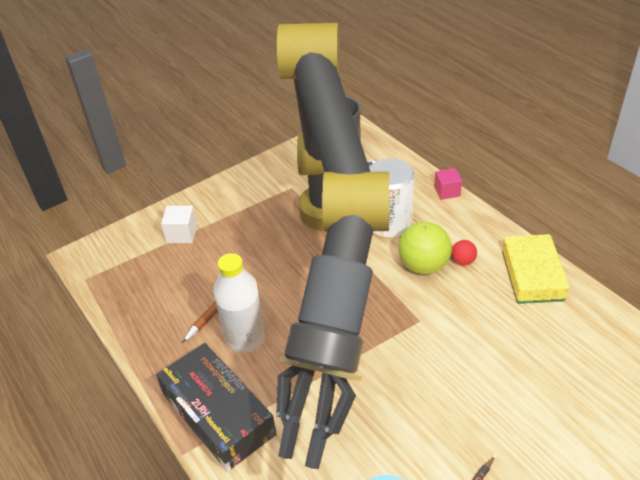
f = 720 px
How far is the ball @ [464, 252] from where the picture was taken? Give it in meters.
1.08 m.

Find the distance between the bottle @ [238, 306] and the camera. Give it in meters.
0.94 m.

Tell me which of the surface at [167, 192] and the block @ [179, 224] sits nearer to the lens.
The block @ [179, 224].

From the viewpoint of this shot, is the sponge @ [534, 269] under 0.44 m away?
No.

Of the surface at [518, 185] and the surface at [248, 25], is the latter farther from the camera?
Yes.

